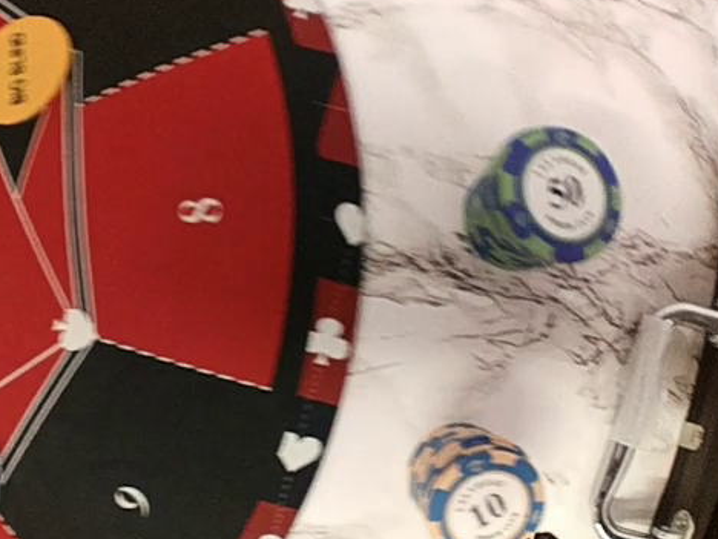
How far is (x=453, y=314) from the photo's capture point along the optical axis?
192mm

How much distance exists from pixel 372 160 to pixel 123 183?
92 millimetres

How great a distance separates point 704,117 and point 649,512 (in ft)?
0.606

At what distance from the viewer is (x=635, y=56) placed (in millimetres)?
210

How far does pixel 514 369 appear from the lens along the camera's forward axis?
19.3cm

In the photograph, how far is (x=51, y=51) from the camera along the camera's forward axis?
7.04 inches

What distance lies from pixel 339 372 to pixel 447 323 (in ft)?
0.141

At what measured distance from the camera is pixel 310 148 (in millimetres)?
188

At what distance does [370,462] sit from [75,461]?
113mm

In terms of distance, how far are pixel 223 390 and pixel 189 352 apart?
0.018 m

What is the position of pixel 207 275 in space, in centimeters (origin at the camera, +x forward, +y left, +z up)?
(18.2, 5.3, -0.2)

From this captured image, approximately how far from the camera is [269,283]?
0.184m

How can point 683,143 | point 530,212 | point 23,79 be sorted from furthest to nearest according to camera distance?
point 683,143 > point 23,79 > point 530,212

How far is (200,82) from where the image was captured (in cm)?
18.5

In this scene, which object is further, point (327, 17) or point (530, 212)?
point (327, 17)

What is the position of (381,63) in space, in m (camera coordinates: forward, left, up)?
(0.196, -0.009, 0.080)

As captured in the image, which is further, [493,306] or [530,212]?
[493,306]

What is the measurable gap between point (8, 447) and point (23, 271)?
0.071 metres

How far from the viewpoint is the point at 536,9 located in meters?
0.205

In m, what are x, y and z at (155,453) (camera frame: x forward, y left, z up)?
(0.175, 0.074, -0.067)

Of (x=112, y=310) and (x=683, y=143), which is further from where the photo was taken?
(x=683, y=143)

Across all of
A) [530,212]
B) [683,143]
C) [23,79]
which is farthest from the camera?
[683,143]

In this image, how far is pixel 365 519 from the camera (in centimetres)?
18.4
